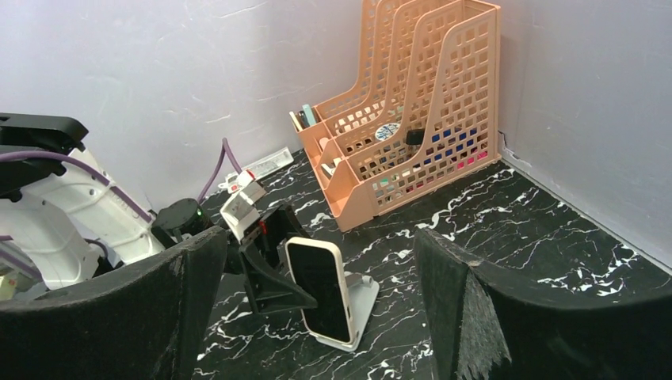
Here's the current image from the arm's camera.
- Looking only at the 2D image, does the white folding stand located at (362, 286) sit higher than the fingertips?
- No
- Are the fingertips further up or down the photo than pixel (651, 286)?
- Up
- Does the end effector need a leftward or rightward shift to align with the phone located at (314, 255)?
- Left
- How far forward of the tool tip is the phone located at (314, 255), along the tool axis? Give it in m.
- About 0.122 m
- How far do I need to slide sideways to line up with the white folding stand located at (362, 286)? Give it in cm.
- Right by 4.9 cm
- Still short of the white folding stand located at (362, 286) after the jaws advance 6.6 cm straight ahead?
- Yes
